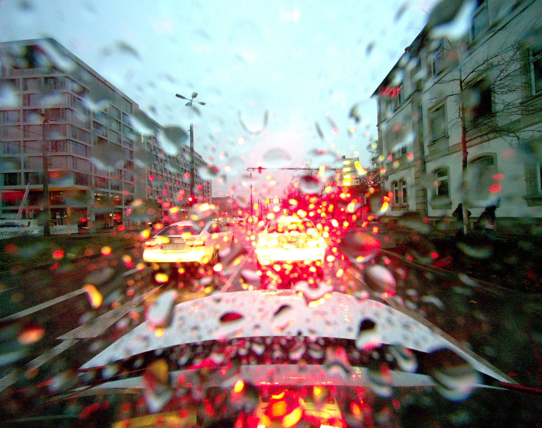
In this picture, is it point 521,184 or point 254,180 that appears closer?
point 521,184

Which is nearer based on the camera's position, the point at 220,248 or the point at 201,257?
the point at 201,257

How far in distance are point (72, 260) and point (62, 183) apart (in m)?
48.4

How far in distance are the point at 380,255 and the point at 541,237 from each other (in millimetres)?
5811

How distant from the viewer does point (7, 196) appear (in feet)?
147

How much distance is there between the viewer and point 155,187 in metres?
63.8

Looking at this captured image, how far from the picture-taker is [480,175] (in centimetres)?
983

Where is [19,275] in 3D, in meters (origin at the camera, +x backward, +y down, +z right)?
(-5.46, 1.66, -6.87)

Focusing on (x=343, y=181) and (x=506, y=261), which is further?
(x=343, y=181)

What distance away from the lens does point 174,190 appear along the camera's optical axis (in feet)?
249

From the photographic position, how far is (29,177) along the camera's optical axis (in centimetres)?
3982

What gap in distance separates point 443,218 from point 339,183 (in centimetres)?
696

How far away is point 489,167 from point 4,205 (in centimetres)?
7802

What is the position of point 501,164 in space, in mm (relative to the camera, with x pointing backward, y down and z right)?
(-8667, -2021, 9703)

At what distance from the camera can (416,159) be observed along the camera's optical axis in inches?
532

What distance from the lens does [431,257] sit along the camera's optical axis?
20.0 ft

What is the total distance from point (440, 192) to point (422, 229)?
8.19 feet

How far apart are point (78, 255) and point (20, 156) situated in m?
55.1

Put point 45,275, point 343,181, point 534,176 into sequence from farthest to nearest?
point 343,181 > point 534,176 > point 45,275

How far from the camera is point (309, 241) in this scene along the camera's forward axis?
5.01 m

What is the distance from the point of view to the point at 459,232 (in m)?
9.52

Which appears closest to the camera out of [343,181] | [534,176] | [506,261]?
[506,261]

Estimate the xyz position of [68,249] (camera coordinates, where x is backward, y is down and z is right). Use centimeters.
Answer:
(-1007, 179, -1023)
